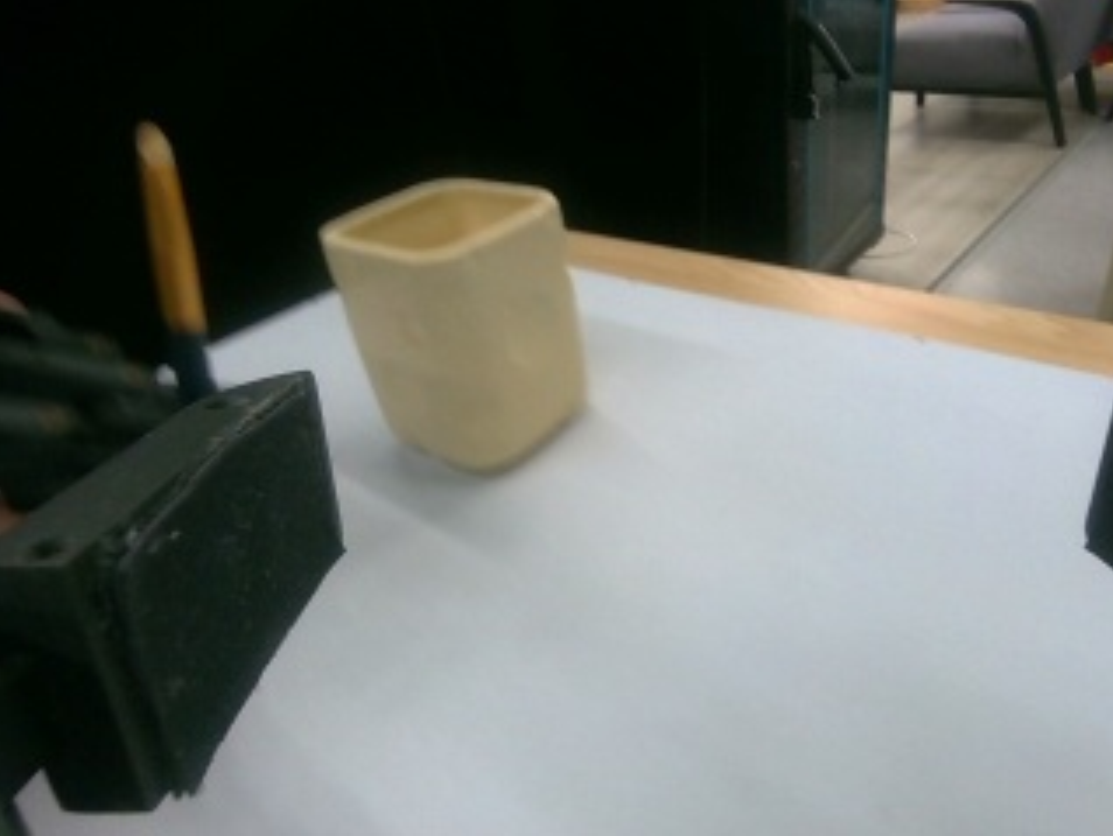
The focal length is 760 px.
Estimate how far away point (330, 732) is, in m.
0.25
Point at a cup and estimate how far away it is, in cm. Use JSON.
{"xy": [442, 253], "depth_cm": 29.2}
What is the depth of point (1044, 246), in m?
2.20
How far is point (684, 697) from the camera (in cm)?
24.5
